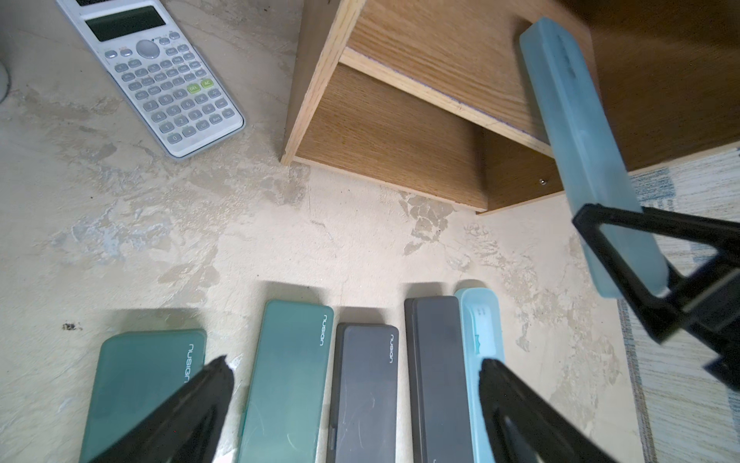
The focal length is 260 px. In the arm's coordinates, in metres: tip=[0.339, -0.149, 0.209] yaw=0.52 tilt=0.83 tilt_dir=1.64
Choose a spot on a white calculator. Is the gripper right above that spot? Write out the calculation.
White calculator: pixel (168, 82)
Where the gripper would land: (280, 327)
Offset right in the image ≈ -0.120 m
Offset up in the image ≈ 0.211 m
Image right, in the arm's axes = (cos(yaw), sin(yaw)) = (cos(0.52), sin(0.52)) = (0.868, 0.497)
Image up, in the arm's axes = (-sin(yaw), cos(yaw)) = (-0.497, 0.868)
Move = offset right × image right + offset up × image up = -0.120 × (0.868, 0.497) + 0.211 × (-0.497, 0.868) = (-0.209, 0.124) m
Target = tip + move = (0.339, -0.149) + (-0.209, 0.124) = (0.130, -0.025) m
Distance to move = √((-0.209)² + 0.124²) = 0.243 m
Lined up (within 0.02 m)? 0.243 ≥ 0.02, so no
